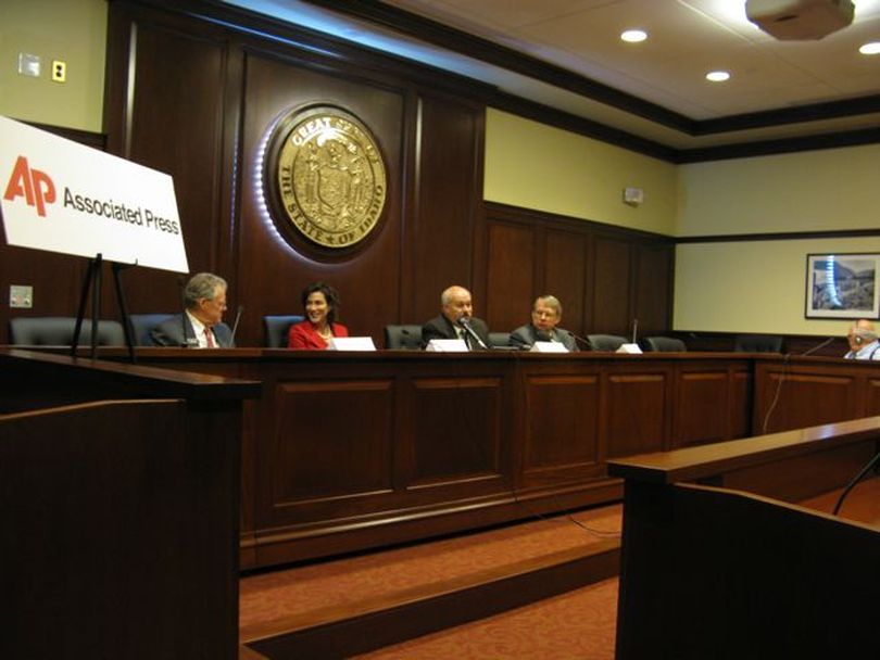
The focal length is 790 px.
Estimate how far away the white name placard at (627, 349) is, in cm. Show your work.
Edges: (615, 351), (643, 351)
Real span ≈ 18.0 cm
Span in pixels = 643 - 615 = 28 px
Distance = focal length × real span / span in pixels = 790 × 18.0 / 28 = 507.9 cm
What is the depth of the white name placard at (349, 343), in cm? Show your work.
Edges: (328, 344), (374, 344)
Real span ≈ 22.0 cm
Span in pixels = 374 - 328 = 46 px
Distance = focal length × real span / span in pixels = 790 × 22.0 / 46 = 377.8 cm
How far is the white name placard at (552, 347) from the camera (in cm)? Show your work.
Edges: (530, 349), (568, 349)
Real span ≈ 22.0 cm
Span in pixels = 568 - 530 = 38 px
Distance = focal length × real span / span in pixels = 790 × 22.0 / 38 = 457.4 cm
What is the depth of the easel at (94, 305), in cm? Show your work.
Edges: (101, 254), (91, 356)
Real span ≈ 25.4 cm
Span in pixels = √((101 - 91)² + (356 - 254)²) = 102 px
Distance = focal length × real span / span in pixels = 790 × 25.4 / 102 = 196.7 cm
